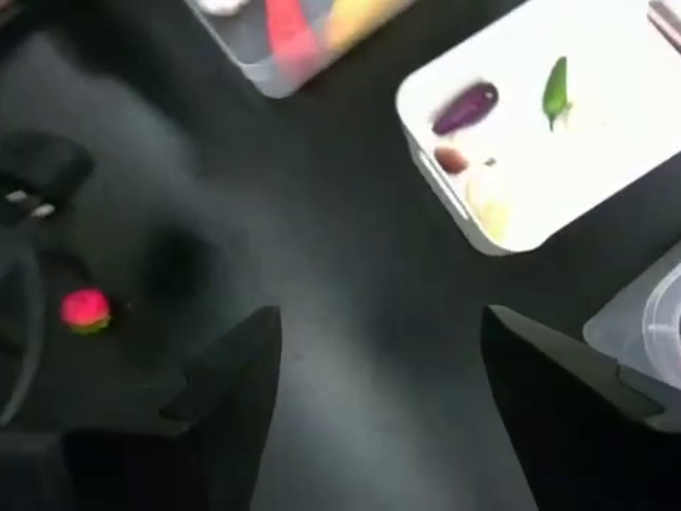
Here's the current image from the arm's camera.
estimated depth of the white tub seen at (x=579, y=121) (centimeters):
36
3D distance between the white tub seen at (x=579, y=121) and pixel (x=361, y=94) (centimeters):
18
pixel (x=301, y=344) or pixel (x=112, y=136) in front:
pixel (x=301, y=344)
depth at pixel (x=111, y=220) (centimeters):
42
